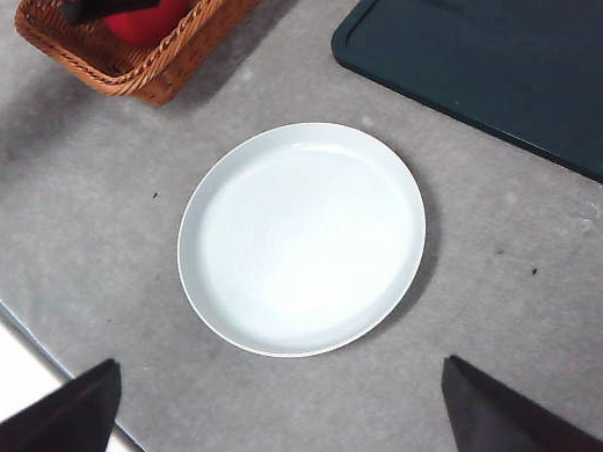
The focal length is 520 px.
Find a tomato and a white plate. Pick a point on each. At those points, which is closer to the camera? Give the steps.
Tomato: at (142, 27), depth: about 47.1 cm
White plate: at (302, 241), depth: about 39.2 cm
Comparison: 39.2 < 47.1
Closer to the camera: white plate
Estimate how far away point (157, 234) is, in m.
0.435
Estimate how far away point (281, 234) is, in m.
0.399
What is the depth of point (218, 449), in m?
0.355
